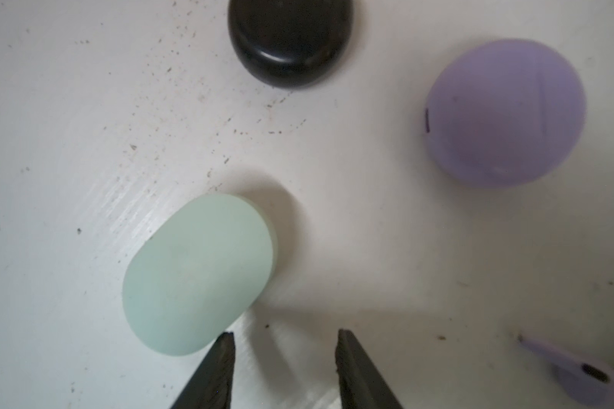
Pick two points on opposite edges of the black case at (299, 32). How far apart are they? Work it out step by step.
Physical size ≈ 4.6 cm
Edge pixels: (229, 32), (351, 32)
Apparent size = 351 − 229 = 122 px
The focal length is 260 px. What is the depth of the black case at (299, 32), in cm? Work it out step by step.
Depth = focal length × physical size / apparent size = 260 × 4.6 / 122 = 9.8 cm
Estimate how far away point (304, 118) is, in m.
0.111
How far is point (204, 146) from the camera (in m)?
0.114
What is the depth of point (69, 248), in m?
0.118
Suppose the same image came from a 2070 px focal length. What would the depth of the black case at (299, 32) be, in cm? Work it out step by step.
Depth = focal length × physical size / apparent size = 2070 × 4.6 / 122 = 78.0 cm
